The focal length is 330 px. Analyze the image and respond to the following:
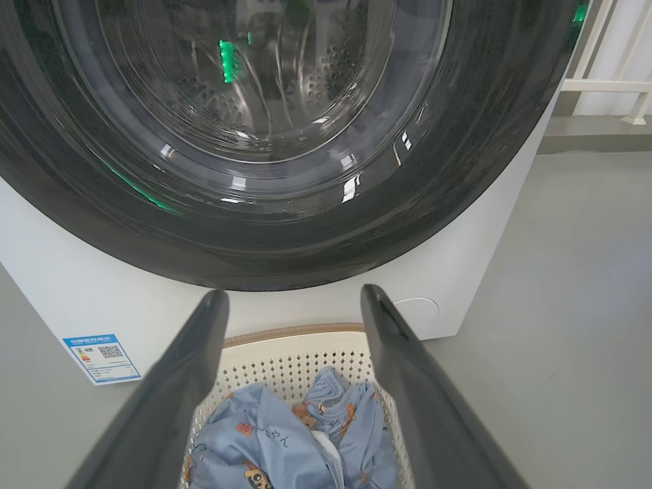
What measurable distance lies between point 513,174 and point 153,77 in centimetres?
37.9

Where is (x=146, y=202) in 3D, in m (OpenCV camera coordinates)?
(-0.161, -0.038, 0.290)

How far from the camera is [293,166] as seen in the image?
0.350 m

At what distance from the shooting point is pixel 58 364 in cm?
50.9

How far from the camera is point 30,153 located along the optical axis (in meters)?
0.235

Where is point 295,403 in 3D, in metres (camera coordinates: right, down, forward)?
(-0.041, 0.218, 0.459)

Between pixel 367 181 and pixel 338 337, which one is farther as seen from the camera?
pixel 338 337

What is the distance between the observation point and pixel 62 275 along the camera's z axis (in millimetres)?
336

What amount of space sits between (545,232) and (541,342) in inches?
14.69

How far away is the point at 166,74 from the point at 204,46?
0.136ft

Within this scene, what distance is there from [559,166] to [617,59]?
548 millimetres

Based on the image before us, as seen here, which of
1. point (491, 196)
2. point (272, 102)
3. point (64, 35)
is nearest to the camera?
point (64, 35)

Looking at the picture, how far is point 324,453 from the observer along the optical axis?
366 mm

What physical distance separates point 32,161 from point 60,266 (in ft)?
0.446

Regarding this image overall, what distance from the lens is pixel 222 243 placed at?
0.323 metres

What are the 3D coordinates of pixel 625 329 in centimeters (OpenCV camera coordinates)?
(53.2, 15.0, 61.0)

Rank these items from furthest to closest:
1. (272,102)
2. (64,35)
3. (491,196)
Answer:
1. (491,196)
2. (272,102)
3. (64,35)

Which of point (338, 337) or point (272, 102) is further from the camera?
point (338, 337)

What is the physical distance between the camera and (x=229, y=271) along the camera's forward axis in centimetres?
34.2

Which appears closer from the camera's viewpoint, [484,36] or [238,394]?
[484,36]

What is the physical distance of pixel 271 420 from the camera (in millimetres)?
383

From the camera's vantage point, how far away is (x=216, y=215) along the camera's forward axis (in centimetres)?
31.6

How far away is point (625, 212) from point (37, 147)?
1.251 meters
